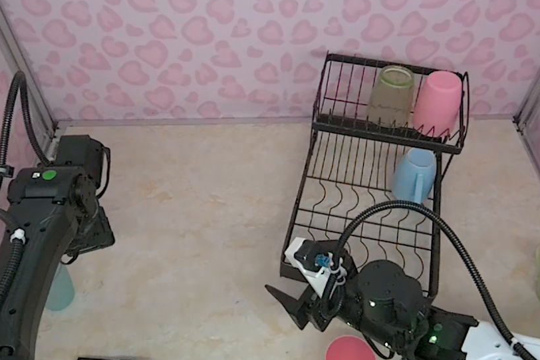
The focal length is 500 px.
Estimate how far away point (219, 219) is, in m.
1.051
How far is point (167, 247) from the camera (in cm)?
102.0
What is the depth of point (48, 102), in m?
1.214
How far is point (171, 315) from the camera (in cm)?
92.0
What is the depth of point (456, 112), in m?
0.909
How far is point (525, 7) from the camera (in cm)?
103.8
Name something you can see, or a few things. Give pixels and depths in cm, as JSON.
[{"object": "black wire dish rack", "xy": [465, 84], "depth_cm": 87.0}]
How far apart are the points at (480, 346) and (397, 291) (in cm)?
10.8
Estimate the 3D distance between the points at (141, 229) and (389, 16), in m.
0.688
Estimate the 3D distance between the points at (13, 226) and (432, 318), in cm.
50.2
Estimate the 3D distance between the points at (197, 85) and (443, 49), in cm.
57.0
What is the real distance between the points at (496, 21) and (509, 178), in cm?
34.6
